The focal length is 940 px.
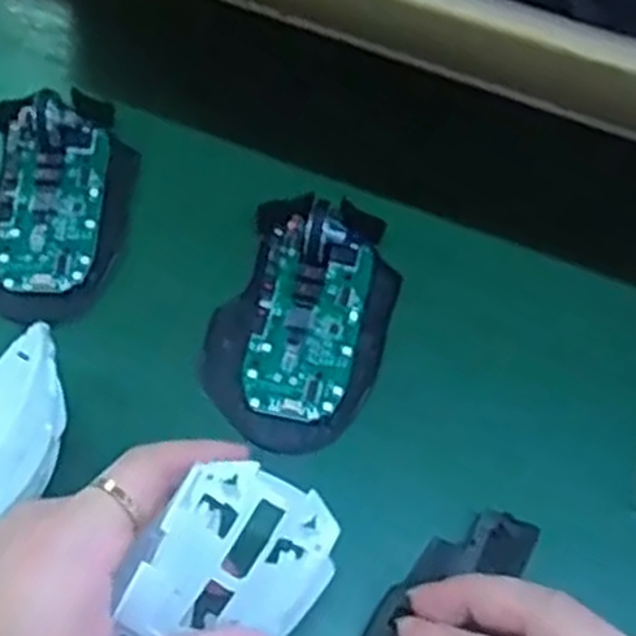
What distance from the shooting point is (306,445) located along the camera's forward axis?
1.299ft

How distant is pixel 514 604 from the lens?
319 millimetres

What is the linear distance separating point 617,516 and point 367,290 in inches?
5.64

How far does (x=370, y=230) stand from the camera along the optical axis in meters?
0.434

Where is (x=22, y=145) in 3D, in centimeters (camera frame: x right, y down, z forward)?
(-14.0, -8.1, 44.9)

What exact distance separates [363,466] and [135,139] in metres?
0.191

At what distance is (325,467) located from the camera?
0.417 m

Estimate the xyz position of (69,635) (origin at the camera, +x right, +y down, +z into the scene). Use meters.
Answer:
(-0.078, 0.100, 0.283)

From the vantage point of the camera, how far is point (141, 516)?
1.005 ft

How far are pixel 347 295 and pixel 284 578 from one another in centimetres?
15.3

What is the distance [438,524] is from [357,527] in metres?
0.035

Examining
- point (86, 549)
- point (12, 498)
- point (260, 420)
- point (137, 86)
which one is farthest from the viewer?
point (137, 86)

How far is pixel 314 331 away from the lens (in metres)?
0.413

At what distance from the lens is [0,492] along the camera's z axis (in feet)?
1.100

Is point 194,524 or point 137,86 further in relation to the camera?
point 137,86

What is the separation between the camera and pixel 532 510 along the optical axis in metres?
0.400

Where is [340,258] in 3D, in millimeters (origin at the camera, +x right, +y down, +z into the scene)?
(10, -26, 429)

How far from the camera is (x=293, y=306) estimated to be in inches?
16.47

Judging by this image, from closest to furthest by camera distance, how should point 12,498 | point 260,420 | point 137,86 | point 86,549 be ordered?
1. point 86,549
2. point 12,498
3. point 260,420
4. point 137,86

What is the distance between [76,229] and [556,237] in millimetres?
512

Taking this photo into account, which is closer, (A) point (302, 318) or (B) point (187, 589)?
(B) point (187, 589)

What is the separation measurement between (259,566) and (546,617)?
0.322 feet

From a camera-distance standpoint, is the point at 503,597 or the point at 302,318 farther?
the point at 302,318
